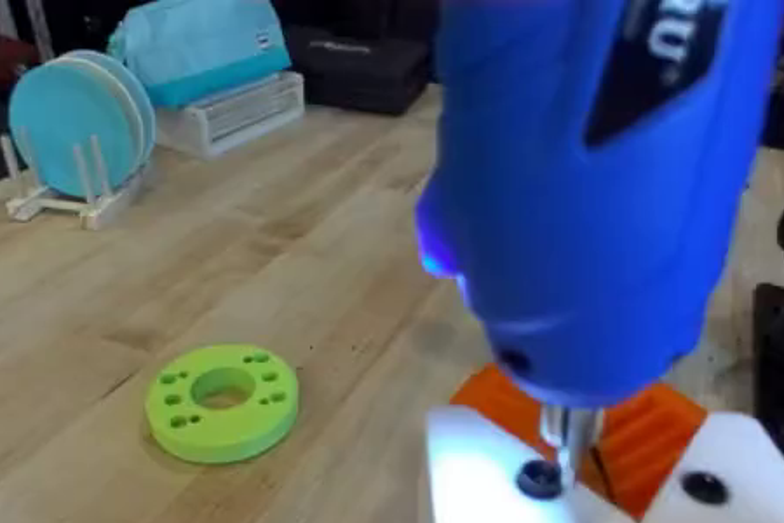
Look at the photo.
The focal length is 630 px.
### Edge to edge, how wide is the green holed disc? [millimeters] Number only.
88

### how far apart the white holder at [37, 199] and the green holed disc at [223, 393]
[millimeters] Number only.
328

### How far is the green holed disc from me, looking through this camera? [millimeters] Number only.
408

